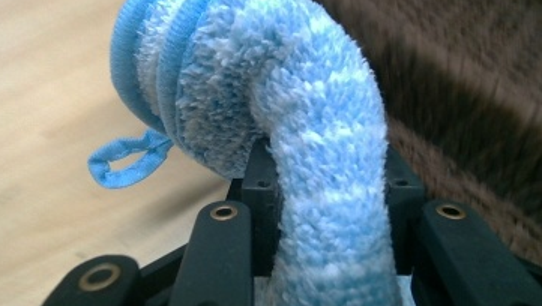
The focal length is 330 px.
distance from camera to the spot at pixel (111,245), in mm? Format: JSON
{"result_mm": 172}
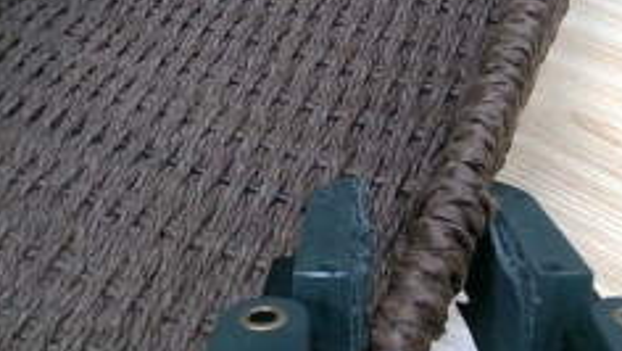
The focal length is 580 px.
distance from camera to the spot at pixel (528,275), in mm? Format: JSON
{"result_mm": 76}
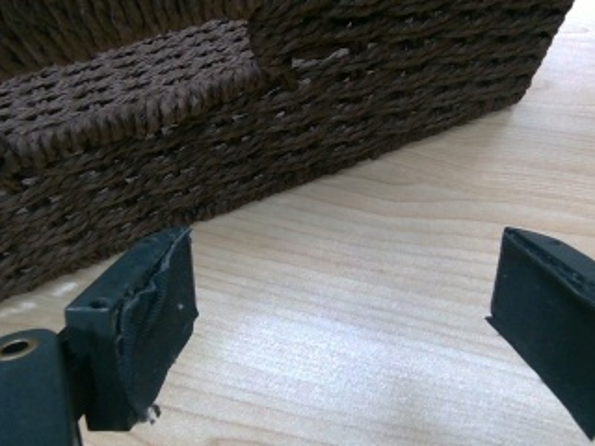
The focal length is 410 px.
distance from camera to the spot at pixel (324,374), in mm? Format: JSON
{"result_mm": 148}
